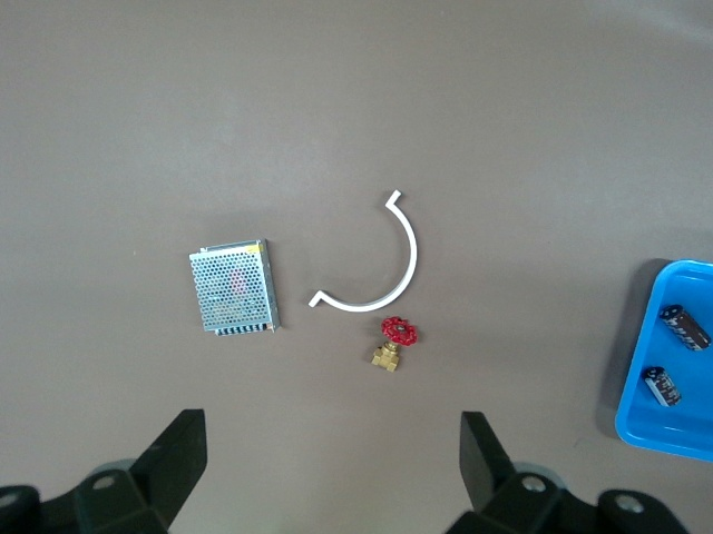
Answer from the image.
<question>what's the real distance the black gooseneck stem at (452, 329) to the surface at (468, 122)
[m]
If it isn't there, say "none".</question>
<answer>none</answer>
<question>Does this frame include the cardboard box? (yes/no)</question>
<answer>No.</answer>
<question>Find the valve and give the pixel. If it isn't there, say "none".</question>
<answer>(391, 340)</answer>
